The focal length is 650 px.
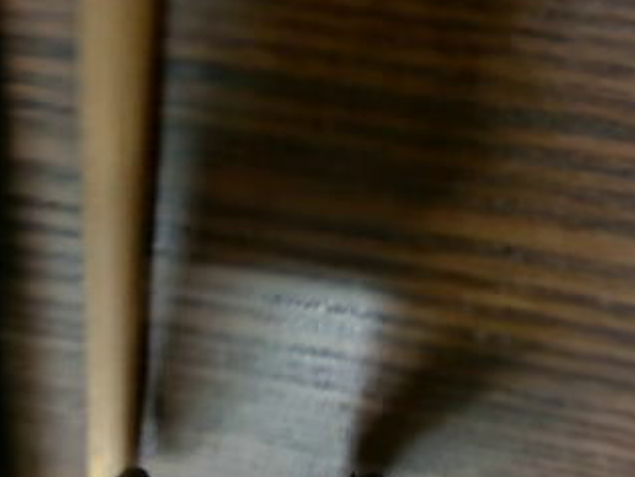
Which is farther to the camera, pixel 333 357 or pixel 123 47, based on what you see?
pixel 333 357

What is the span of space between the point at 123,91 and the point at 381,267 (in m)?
0.04

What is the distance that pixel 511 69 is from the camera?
66 mm

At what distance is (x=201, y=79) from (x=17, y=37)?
20mm

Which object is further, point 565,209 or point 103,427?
point 103,427

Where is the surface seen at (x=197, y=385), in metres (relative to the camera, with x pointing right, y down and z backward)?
(-0.017, 0.021, -0.091)

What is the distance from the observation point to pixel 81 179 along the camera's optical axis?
0.244ft

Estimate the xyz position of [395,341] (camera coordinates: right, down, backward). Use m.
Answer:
(0.010, 0.013, -0.085)

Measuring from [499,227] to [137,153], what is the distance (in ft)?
0.14

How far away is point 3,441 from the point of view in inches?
3.95

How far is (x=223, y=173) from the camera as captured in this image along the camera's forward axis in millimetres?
73

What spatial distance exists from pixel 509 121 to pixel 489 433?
46 mm

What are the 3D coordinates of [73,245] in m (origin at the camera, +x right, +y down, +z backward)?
(-0.031, 0.001, -0.080)

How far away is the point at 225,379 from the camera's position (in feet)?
0.30

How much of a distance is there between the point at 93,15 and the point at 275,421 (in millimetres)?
60

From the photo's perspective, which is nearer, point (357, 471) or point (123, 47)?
point (123, 47)

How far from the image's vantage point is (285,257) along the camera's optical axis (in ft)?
0.26

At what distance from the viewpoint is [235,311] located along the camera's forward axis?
84 millimetres

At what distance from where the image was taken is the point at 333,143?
7.1 cm

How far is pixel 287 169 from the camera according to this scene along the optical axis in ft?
0.24
